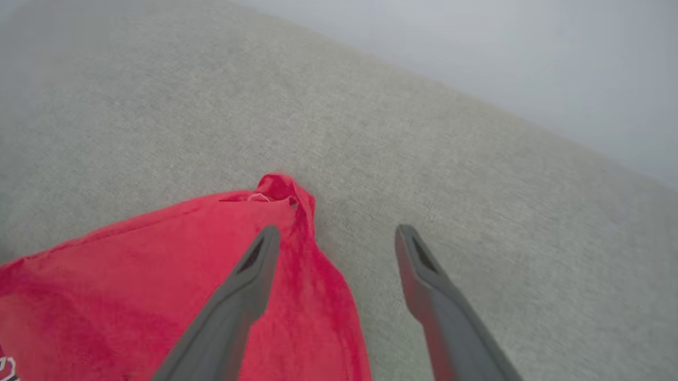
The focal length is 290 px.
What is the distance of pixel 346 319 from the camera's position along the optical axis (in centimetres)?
18.5

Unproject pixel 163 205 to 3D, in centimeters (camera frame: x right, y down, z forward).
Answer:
(-14.1, 1.2, 22.4)

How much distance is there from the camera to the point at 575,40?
32.2cm

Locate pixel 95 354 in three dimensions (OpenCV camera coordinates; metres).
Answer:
(-0.158, 0.107, 0.170)

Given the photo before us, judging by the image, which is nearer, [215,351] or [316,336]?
[215,351]

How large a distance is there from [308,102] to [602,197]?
10.35 inches

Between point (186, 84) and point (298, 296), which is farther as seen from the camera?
point (186, 84)

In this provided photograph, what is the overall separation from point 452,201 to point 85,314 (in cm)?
27.8

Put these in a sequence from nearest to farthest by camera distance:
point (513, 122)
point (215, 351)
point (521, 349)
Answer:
point (215, 351), point (521, 349), point (513, 122)

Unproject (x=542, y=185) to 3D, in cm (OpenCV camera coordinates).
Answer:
(16.7, -0.4, 23.5)

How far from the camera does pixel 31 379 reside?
15.7cm

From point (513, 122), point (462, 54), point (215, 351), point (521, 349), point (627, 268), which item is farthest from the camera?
point (462, 54)

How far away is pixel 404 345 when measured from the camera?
0.181 metres

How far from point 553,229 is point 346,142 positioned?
0.576 ft

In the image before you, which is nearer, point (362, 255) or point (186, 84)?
point (362, 255)

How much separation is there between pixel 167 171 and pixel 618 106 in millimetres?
510

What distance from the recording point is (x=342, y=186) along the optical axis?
22.9 centimetres

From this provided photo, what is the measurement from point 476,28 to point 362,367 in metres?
0.404

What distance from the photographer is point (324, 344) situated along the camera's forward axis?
0.591ft

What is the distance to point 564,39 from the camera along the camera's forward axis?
1.075 feet

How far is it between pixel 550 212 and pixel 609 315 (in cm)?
8.0

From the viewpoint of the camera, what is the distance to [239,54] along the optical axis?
302mm

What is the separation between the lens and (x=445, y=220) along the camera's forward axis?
21.7 cm
